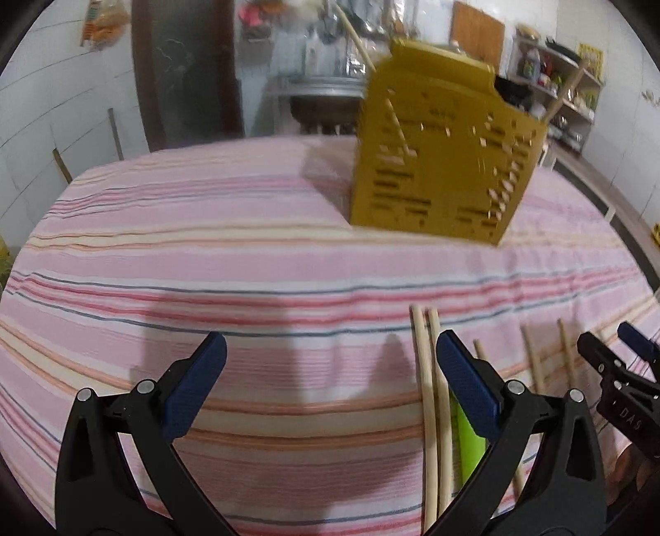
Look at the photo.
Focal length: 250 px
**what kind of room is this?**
a kitchen

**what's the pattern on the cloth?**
It has stripes in pink, orange, cream and blue.

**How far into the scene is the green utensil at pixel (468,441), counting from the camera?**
9.4cm

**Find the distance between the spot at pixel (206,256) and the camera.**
17.9cm

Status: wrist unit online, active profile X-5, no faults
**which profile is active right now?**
The active profile is X-5.

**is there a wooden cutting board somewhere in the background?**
Yes, a wooden board is propped against the back wall.

